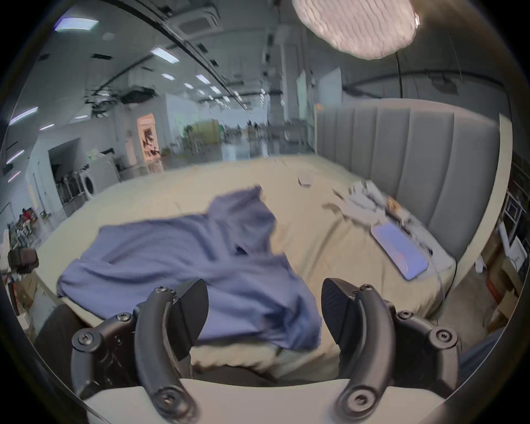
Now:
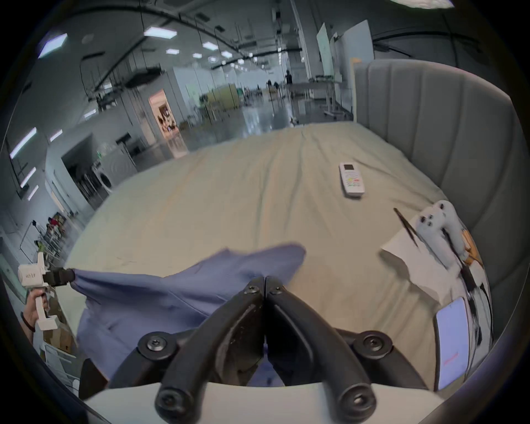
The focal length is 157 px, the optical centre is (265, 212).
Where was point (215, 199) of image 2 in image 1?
[215, 188]
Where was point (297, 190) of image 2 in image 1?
[270, 183]
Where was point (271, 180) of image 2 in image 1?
[253, 180]
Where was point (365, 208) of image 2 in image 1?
[312, 190]
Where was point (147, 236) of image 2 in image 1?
[158, 206]
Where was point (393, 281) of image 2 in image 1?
[330, 213]
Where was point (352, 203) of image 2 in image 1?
[304, 188]
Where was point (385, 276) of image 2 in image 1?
[325, 211]
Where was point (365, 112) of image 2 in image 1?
[322, 145]
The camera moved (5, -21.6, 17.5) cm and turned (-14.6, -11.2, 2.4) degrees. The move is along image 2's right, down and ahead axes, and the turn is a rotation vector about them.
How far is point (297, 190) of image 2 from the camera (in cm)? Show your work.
Match in image 1: (270, 183)
Lens distortion: small
Without the rotation = (270, 183) rotated by (14.6, 11.2, -2.4) degrees = (301, 136)
Shift in y = 136 - 190 = -54 px
Pixels from centre = 136 - 212 = -76 px
Depth = (focal length × move down - pixels from centre × move ahead) / shift = (157 × (-21.6) - (-76) × 17.5) / (-54) = (-3391.2 - (-1330)) / (-54) = -2061.2 / (-54) = 38.2 cm
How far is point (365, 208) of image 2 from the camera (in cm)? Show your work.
Match in image 1: (312, 190)
Lens distortion: too large to triangulate
Depth by eye ≈ 29.6 cm
